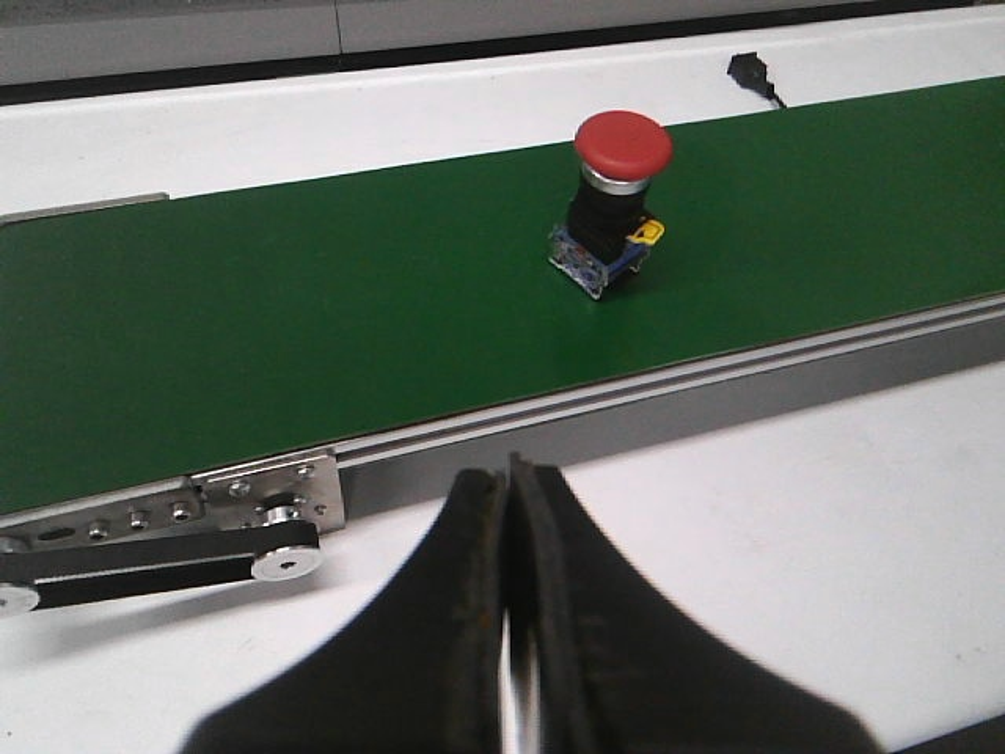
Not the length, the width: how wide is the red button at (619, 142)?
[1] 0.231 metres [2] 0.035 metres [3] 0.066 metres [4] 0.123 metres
2
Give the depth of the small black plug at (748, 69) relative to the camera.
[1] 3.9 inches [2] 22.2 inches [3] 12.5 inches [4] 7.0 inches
2
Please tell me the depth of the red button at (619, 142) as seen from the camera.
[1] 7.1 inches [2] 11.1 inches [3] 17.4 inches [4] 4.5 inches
2
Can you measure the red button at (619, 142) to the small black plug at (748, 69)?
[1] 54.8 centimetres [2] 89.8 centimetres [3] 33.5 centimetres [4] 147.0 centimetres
3
